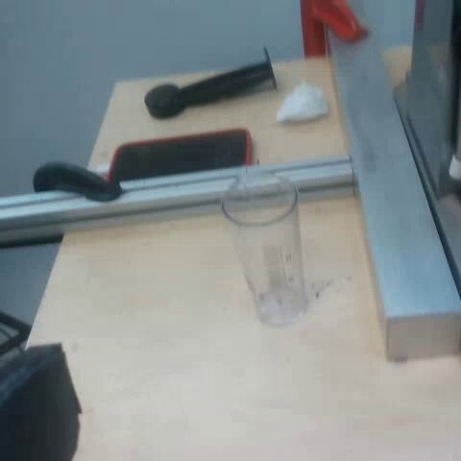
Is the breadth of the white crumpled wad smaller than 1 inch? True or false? false
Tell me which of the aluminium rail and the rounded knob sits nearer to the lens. the aluminium rail
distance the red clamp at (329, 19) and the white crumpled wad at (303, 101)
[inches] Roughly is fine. 5 inches
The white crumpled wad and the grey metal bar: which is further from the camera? the white crumpled wad
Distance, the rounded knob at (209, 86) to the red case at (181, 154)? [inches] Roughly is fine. 5 inches
